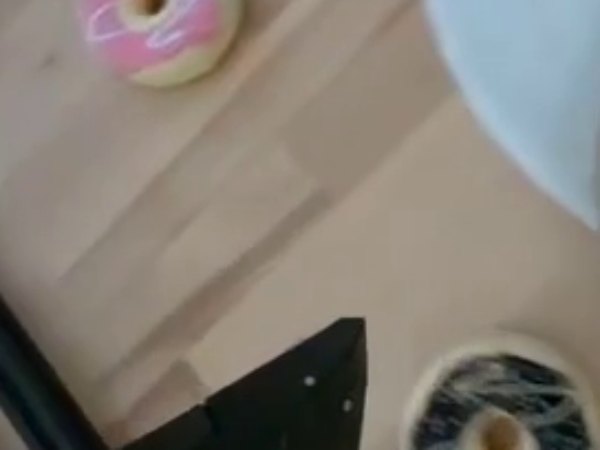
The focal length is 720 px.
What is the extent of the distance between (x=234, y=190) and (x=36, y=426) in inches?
5.78

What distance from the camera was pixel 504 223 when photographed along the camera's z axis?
312mm

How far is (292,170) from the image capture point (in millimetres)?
355

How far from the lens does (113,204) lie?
39.2cm

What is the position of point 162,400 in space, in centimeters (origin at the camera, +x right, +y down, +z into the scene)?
(-6.5, 8.6, 36.8)

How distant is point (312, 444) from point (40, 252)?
13.99 inches

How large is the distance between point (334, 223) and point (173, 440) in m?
0.278

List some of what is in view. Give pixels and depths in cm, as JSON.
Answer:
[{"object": "chocolate donut", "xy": [495, 444], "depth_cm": 28.1}]

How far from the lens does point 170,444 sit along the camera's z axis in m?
0.068

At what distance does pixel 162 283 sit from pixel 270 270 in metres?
0.058

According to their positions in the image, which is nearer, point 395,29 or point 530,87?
point 530,87

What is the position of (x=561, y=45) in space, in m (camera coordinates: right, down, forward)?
(0.119, -0.082, 0.310)

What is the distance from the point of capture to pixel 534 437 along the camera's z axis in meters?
0.272

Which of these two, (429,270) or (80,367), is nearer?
(429,270)

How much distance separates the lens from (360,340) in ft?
0.320

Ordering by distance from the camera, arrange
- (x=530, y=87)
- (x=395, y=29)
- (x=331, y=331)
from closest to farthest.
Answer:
(x=331, y=331) → (x=530, y=87) → (x=395, y=29)

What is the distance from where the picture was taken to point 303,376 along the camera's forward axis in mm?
82

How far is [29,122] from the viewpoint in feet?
1.367
